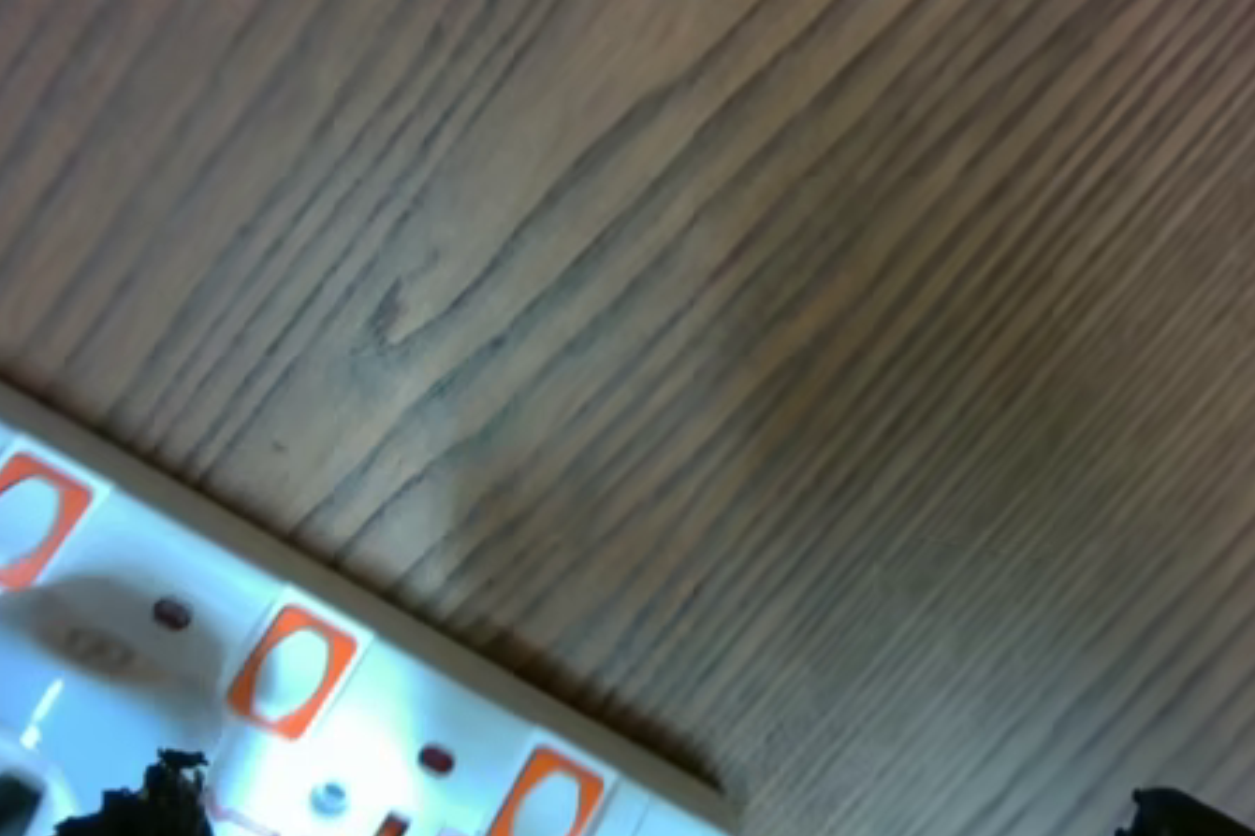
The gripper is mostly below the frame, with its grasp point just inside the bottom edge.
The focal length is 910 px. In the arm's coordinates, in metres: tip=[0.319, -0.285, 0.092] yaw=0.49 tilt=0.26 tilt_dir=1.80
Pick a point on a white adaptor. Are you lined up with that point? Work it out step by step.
White adaptor: pixel (54, 618)
Going straight down, the gripper lands at: (656, 582)
Error right in the picture ≈ -0.096 m
Error up in the picture ≈ 0.007 m (as if seen from straight overhead; perspective puts the point's pixel below the landing spot)
Picture right, in the arm's axes = (cos(yaw), sin(yaw)) = (cos(0.49), sin(0.49)) = (0.882, 0.471)
Picture up, in the arm's axes = (-sin(yaw), cos(yaw)) = (-0.471, 0.882)
Move = error right × picture right + error up × picture up = -0.096 × (0.882, 0.471) + 0.007 × (-0.471, 0.882) = (-0.088, -0.039) m
Target = tip + move = (0.319, -0.285) + (-0.088, -0.039) = (0.231, -0.324) m
Length of the move = √((-0.088)² + (-0.039)²) = 0.096 m
Lined up (within 0.02 m)? 0.096 ≥ 0.02, so no
